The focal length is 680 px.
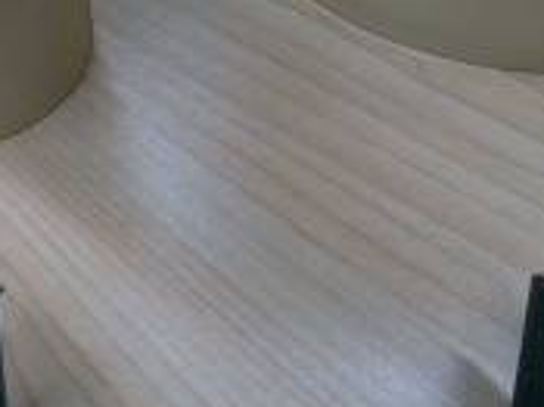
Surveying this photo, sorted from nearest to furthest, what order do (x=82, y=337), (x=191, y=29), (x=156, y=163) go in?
(x=82, y=337)
(x=156, y=163)
(x=191, y=29)

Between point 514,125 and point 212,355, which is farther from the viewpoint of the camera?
point 514,125

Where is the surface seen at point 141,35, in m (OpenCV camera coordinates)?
(-0.027, -0.035, 0.142)

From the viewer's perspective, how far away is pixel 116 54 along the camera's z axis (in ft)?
0.453

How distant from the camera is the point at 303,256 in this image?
11.5 cm

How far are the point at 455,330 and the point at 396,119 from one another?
0.145 feet

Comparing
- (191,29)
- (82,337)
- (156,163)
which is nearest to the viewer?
(82,337)

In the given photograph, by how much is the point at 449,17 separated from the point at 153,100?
5.9cm

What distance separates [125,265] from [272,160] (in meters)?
0.034

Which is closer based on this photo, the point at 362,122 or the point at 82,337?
the point at 82,337

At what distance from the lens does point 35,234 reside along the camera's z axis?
11.3 centimetres

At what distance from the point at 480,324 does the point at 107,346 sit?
2.35 inches

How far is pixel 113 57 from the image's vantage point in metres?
0.138

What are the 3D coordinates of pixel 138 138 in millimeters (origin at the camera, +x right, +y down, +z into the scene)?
(-25, -12, 127)

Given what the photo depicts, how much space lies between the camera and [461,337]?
0.109 metres

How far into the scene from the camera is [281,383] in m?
0.102

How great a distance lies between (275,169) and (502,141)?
44 mm

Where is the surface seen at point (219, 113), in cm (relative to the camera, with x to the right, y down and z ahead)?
(-1.0, -1.7, 13.2)

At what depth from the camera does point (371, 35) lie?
14.7 cm

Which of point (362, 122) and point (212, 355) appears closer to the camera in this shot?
point (212, 355)

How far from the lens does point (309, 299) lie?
0.111 meters

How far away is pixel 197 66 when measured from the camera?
0.138 meters

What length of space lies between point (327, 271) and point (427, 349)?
0.020 metres
